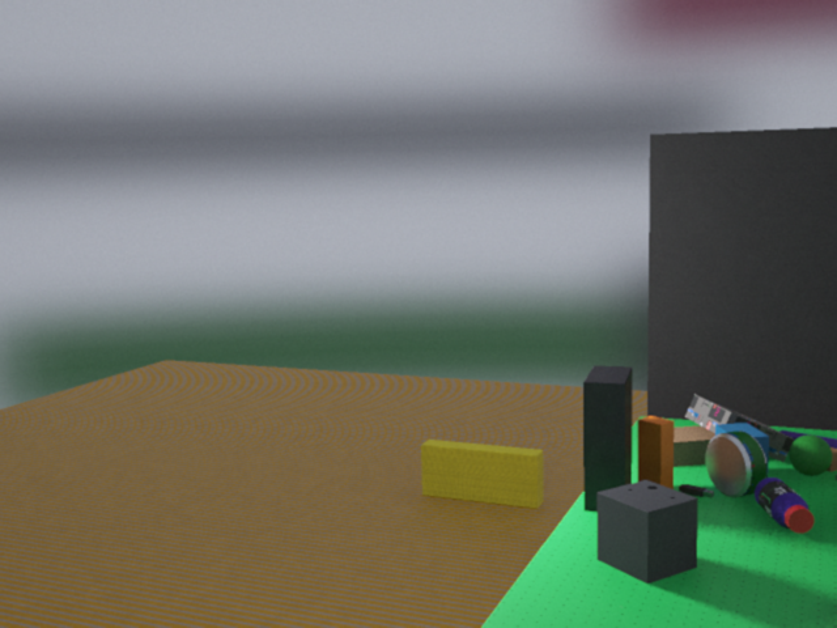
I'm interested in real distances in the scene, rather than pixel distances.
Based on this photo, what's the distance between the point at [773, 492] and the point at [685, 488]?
About 14 cm.

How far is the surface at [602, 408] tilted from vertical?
About 0°.

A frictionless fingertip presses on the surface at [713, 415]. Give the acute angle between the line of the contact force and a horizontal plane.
About 25°.

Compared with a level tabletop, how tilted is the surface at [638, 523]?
About 90°.

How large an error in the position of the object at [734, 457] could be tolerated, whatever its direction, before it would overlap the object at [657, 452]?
About 5 cm.

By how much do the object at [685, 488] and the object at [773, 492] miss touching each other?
About 6 cm.

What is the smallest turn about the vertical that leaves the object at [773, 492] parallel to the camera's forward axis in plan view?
About 1°.

